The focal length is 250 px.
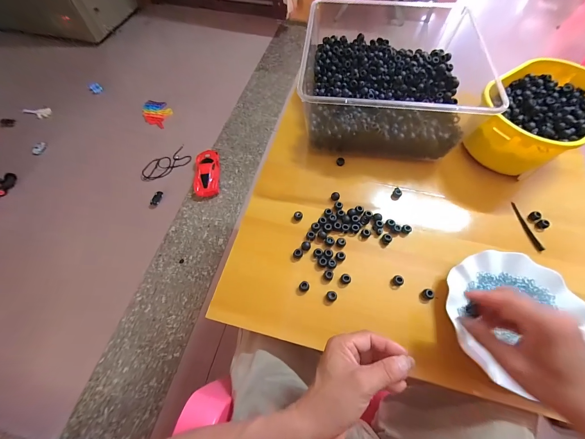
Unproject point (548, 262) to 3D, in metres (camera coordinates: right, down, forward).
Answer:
(0.456, 0.076, 0.448)

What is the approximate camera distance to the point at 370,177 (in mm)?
498

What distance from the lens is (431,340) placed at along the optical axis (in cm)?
35.9

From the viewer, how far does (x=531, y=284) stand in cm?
36.7

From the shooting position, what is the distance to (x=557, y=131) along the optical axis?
1.406ft

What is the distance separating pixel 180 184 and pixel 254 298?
906mm

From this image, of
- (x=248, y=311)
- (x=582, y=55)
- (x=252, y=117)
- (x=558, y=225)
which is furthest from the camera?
(x=582, y=55)

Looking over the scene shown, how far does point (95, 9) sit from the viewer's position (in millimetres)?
1521

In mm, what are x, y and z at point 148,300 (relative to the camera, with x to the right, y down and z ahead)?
(-497, 278, 865)

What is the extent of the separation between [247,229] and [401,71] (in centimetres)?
43.7

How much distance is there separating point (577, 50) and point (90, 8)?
113.99 inches

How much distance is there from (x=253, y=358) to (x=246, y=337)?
3.1 cm

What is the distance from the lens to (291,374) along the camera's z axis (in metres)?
0.36

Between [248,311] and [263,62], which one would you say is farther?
[263,62]

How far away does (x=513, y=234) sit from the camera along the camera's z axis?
0.49 m

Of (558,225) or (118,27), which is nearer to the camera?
(558,225)

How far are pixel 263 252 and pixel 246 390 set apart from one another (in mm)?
196

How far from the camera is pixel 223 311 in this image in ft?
1.23

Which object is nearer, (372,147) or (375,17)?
(372,147)

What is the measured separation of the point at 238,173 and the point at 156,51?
3.582 feet

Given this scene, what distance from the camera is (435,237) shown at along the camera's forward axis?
0.43 meters

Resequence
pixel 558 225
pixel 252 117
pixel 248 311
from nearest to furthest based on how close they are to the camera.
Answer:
1. pixel 248 311
2. pixel 558 225
3. pixel 252 117

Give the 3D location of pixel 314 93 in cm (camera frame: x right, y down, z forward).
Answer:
(4.6, -26.1, 52.0)
